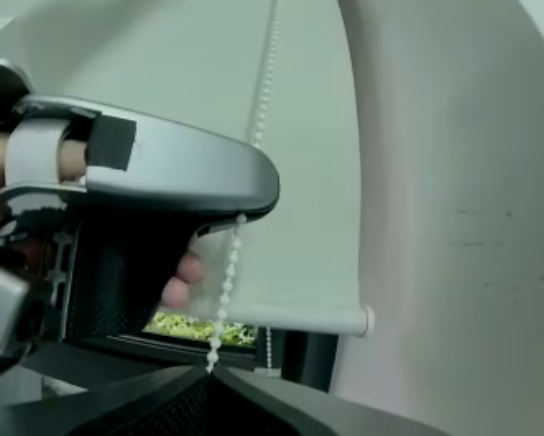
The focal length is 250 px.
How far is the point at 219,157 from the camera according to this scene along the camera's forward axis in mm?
101

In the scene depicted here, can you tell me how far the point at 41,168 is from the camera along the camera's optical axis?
0.221 ft

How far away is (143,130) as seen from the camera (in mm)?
85

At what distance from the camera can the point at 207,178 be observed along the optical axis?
9.7 centimetres

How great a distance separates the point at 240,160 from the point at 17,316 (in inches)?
4.41

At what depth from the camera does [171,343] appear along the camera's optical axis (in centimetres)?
26.2

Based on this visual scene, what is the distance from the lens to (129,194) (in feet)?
0.266

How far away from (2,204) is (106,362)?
27.9 centimetres

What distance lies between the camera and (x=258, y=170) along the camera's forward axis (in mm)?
110

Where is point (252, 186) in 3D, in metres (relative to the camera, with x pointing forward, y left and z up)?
(0.107, 0.008, 0.013)

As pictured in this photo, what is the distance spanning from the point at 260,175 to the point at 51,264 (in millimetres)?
110

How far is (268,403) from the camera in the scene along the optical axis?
56 mm

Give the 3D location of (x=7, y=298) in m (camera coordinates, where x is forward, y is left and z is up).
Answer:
(0.055, 0.095, -0.027)

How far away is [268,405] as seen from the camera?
0.183 ft

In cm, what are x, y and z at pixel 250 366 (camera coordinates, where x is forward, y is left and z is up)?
(26.4, 2.0, -17.6)
